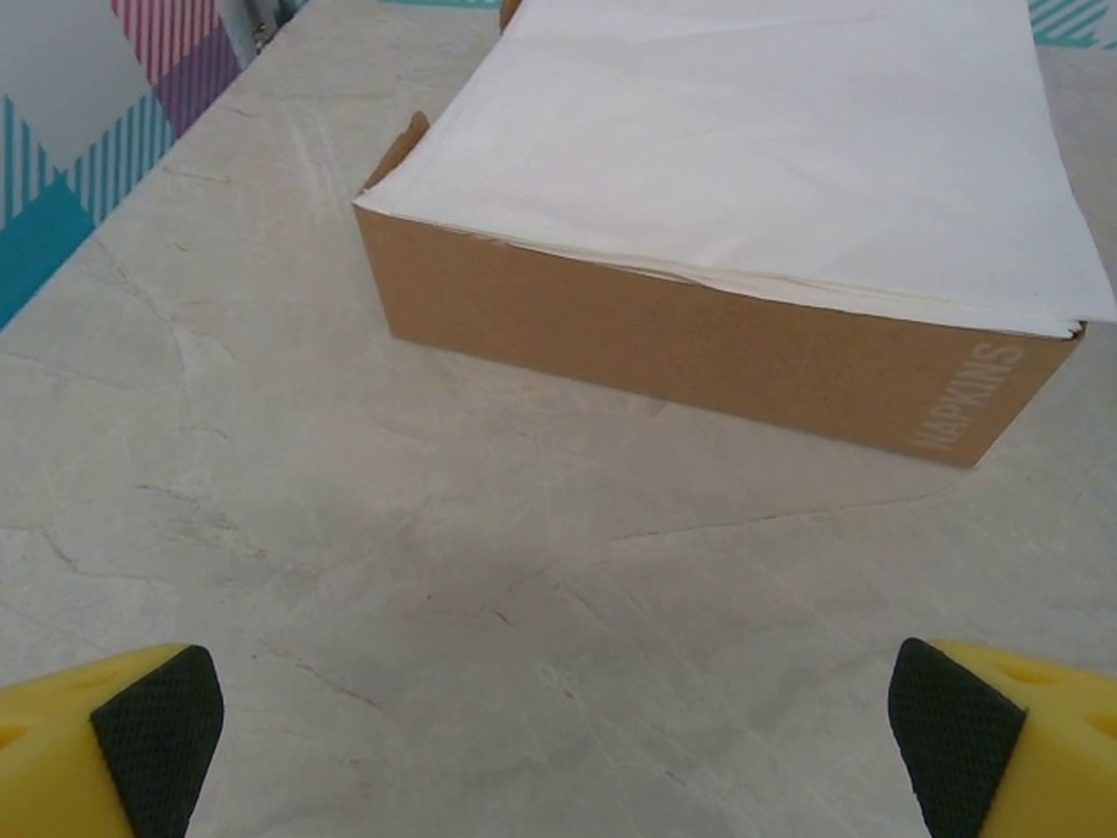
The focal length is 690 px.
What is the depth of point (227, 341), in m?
0.258
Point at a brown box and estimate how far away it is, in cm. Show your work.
Location: (913, 388)
Edge pixels: (380, 287), (1026, 401)
Apparent size = sqrt((1026 - 380)^2 + (401 - 287)^2) = 656 px
Real size: about 19.7 cm
Distance from the camera = focal length * real size / apparent size = 690 * 19.7 / 656 = 20.7 cm
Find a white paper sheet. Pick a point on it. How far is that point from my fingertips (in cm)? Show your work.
Where the fingertips would meet: at (554, 680), depth: about 9.3 cm
White paper sheet: at (847, 156), depth: about 21.1 cm
Ahead = object depth - fingertip depth = 21.1 - 9.3 = 11.8 cm
Right of the fingertips: about 9.2 cm
Down from the fingertips: about -11.7 cm
Distance = sqrt(ahead^2 + right^2 + down^2) = sqrt(11.8^2 + 9.2^2 + (-11.7)^2) = 19.0 cm
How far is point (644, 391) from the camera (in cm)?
23.2
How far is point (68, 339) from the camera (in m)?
0.261
